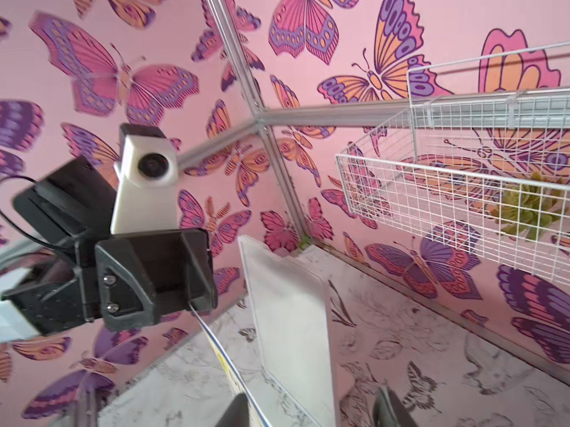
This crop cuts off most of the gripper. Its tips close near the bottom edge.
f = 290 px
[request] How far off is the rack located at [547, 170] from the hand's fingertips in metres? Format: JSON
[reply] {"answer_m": 0.413}
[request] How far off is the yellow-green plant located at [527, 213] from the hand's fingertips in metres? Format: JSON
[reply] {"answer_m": 0.291}
